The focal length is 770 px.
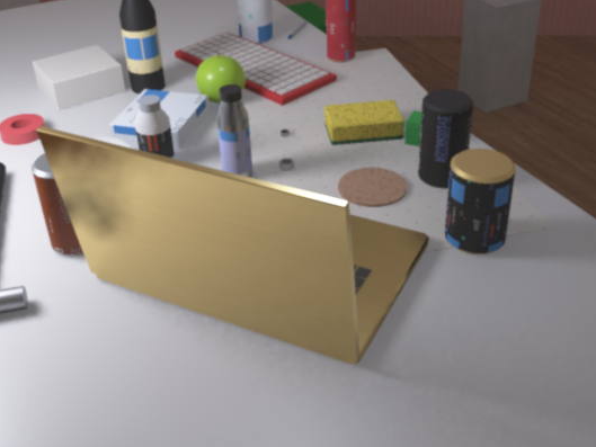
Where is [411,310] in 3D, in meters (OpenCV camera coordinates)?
(0.126, 0.096, 0.863)

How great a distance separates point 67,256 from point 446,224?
0.472m

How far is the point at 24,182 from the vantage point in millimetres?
1107

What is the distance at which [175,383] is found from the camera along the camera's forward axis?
786 mm

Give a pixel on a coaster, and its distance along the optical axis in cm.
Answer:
(372, 187), 105.8 cm

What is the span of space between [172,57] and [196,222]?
0.779 metres

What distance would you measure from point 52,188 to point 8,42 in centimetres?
78.9

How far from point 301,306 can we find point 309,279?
0.151 feet

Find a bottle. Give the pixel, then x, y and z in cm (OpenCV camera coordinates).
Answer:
[234, 132], at (-8.5, -12.4, 103.9)

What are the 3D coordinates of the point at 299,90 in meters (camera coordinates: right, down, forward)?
(0.002, -0.223, 1.288)

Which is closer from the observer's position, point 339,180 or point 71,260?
point 71,260

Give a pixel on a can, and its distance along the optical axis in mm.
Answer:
(340, 21), 1359 mm

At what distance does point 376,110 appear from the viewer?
117.9 centimetres

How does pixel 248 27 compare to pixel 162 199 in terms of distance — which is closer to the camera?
pixel 162 199

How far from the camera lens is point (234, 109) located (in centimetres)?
102.6

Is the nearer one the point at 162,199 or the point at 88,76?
the point at 162,199

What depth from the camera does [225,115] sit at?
3.378 feet

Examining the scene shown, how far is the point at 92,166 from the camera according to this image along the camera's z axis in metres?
0.774

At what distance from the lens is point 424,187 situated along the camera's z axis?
1.061 metres

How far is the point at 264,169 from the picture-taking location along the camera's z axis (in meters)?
1.114
